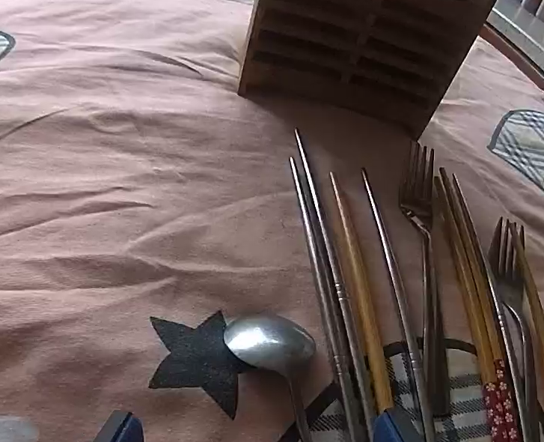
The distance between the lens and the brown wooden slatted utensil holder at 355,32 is 28.0cm.
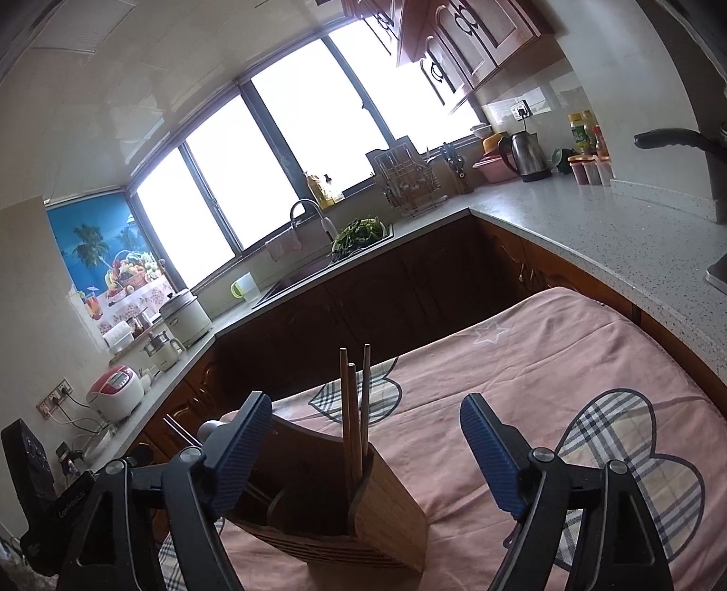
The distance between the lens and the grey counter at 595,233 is 43.0cm.
